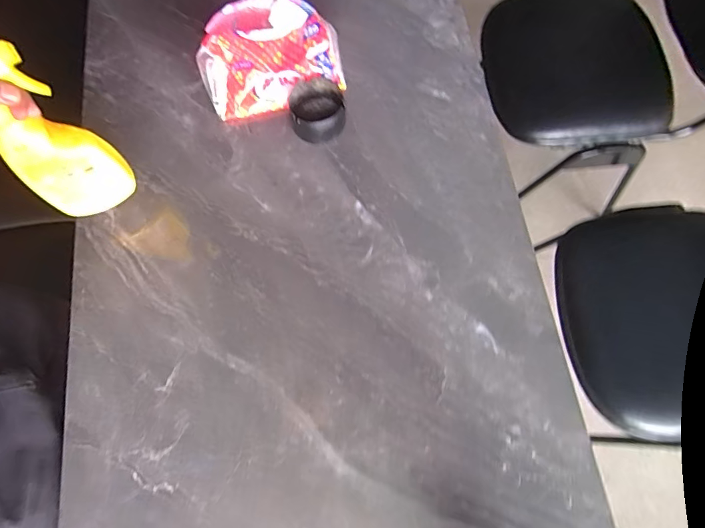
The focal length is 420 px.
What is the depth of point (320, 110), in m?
0.55
